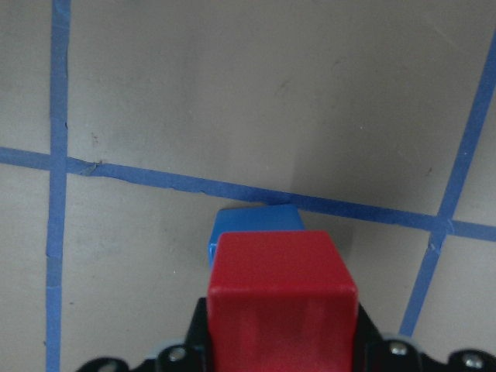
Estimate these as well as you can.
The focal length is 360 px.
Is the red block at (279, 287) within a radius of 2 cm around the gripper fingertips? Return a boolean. False
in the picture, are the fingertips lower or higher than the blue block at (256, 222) Lower
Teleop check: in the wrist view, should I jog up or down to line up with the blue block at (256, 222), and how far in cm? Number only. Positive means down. -3.4
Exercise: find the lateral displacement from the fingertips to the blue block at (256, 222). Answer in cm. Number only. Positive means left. 0.8
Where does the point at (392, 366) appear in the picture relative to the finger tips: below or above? Below
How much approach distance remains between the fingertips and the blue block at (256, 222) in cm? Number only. 4.0
